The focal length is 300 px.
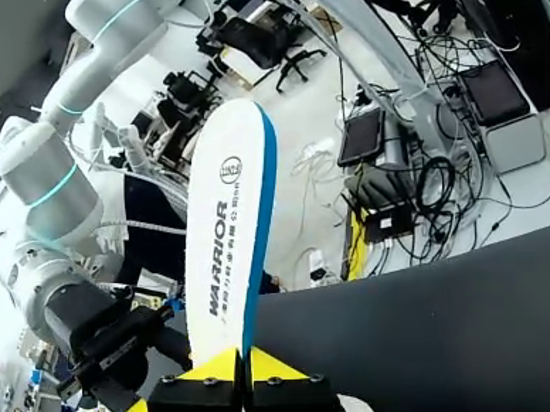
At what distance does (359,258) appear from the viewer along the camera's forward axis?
1197 mm

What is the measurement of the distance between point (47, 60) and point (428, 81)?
528.0 centimetres

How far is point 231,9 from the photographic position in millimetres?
3574

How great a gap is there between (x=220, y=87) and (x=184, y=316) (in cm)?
563.6

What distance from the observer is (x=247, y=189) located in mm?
111

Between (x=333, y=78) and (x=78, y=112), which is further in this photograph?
(x=333, y=78)

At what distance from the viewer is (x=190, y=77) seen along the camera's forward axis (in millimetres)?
5135

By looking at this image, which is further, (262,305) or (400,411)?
(262,305)

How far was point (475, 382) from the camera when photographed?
0.154 metres

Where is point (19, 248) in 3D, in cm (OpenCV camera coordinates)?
(-30.4, 4.1, 26.0)

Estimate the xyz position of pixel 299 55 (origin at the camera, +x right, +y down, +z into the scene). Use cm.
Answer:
(29.6, -163.1, 295.6)

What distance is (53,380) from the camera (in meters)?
2.559

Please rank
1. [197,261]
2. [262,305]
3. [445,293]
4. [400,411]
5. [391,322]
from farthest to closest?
[262,305], [391,322], [445,293], [400,411], [197,261]

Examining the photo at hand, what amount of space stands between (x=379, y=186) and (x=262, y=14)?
3.224 metres

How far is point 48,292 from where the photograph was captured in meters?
0.225

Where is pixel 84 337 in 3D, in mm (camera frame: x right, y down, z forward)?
(-152, 103, 188)

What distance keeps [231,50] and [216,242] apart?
13.393ft

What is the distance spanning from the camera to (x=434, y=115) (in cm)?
94.1

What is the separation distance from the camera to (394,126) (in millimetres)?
1091

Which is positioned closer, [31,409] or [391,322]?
[391,322]

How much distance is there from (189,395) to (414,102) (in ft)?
3.610

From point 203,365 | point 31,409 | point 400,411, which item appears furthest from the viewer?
point 31,409

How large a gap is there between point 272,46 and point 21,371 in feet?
16.959
